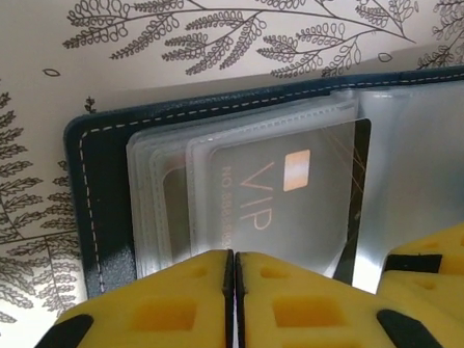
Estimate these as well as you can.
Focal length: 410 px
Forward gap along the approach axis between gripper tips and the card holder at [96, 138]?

approximately 9mm

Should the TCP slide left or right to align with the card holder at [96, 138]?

left

